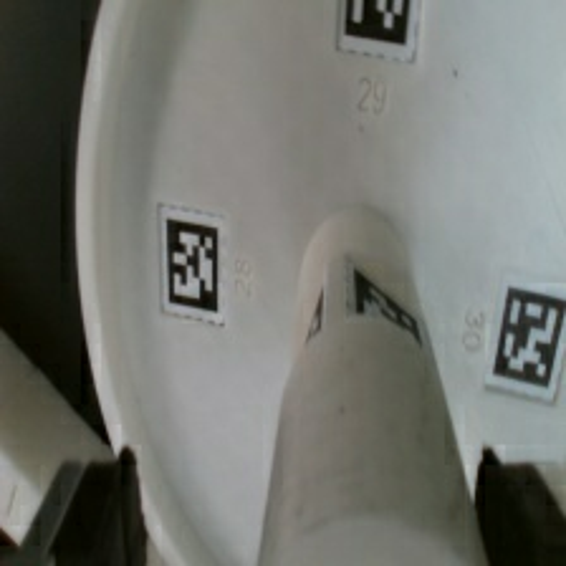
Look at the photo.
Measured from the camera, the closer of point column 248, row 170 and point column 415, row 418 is point column 415, row 418.
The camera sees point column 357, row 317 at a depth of 10 centimeters.
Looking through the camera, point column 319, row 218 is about 15 centimeters away.
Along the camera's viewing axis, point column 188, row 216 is 15 centimeters out.
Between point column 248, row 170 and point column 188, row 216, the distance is 3 centimeters.
